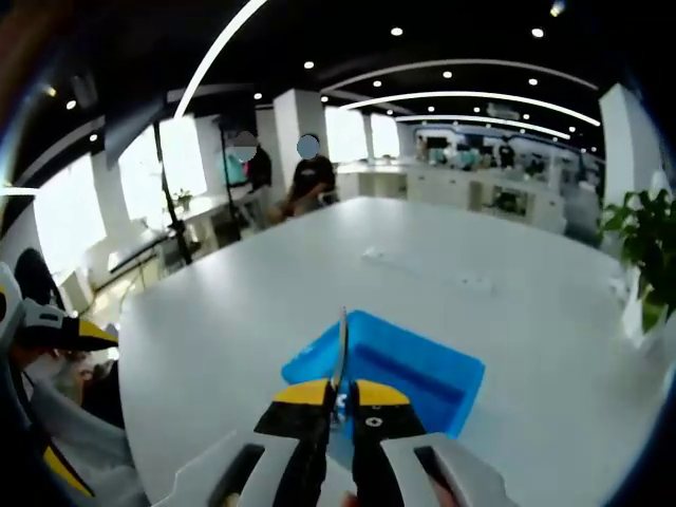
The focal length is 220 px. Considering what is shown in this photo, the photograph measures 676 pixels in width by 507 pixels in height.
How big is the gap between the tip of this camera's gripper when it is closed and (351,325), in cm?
14.1

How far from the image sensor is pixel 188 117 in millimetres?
2511

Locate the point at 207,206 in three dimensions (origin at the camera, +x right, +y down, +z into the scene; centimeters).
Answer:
(-135.2, -61.8, 190.0)

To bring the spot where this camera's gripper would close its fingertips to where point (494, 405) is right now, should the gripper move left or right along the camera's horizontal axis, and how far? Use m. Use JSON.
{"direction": "right", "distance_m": 0.168}

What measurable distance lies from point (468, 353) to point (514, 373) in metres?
0.07

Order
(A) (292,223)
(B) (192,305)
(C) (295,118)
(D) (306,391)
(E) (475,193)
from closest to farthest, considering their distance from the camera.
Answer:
(D) (306,391), (B) (192,305), (A) (292,223), (E) (475,193), (C) (295,118)

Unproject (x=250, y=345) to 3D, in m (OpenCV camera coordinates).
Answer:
(-0.133, 0.116, 0.294)

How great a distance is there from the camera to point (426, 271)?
0.43 metres

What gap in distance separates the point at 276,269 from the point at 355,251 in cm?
19.5

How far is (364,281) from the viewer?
420 millimetres

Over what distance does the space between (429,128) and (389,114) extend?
1.10 meters

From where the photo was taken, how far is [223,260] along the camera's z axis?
0.59 m

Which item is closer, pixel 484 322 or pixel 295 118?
pixel 484 322

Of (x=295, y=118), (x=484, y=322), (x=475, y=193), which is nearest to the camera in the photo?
(x=484, y=322)

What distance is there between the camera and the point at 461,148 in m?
4.04

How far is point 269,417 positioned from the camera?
62 millimetres

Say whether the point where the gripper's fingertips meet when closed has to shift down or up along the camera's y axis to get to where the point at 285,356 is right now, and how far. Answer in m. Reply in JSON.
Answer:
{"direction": "down", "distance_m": 0.058}

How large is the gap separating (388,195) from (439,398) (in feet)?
11.00

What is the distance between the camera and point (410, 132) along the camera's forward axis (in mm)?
4838

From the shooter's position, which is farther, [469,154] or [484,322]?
[469,154]

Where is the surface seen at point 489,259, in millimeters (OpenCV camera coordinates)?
(355, -19, 446)

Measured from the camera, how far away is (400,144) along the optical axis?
5.08 meters

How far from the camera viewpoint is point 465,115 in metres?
3.80

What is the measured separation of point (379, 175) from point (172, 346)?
3213mm

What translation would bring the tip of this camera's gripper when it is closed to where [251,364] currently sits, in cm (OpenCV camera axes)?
(-12.5, 7.0, 13.8)

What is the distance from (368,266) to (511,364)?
0.34 m

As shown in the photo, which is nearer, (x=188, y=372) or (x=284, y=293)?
(x=188, y=372)
